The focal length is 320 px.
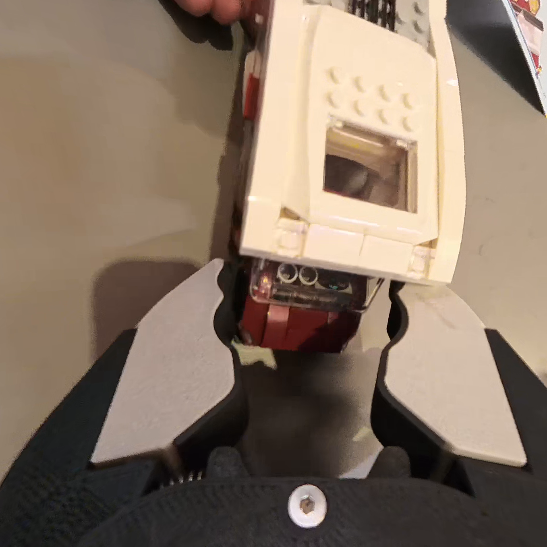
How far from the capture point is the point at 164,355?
85 millimetres

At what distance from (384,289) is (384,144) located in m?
0.096

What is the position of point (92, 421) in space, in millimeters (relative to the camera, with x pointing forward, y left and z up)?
(71, 36, -30)

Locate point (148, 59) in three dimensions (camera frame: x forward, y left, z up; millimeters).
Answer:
(186, 64, 113)

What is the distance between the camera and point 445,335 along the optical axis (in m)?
0.082

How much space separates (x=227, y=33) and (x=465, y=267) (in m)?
0.195

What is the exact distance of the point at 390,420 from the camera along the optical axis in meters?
0.068

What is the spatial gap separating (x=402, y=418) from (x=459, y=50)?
0.267 m

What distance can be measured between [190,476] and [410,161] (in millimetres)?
99

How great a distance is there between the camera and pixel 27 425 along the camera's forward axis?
5.59 inches

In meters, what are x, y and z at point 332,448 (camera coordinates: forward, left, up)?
(0.151, -0.030, -0.084)

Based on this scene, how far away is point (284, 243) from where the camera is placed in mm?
87

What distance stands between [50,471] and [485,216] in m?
0.229

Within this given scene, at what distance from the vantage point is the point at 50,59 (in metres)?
0.179

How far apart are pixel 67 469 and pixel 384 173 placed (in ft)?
0.340

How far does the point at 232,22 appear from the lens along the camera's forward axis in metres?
0.183

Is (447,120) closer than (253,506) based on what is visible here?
No

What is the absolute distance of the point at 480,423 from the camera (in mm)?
60

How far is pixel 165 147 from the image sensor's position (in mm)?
176

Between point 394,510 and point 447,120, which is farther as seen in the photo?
point 447,120
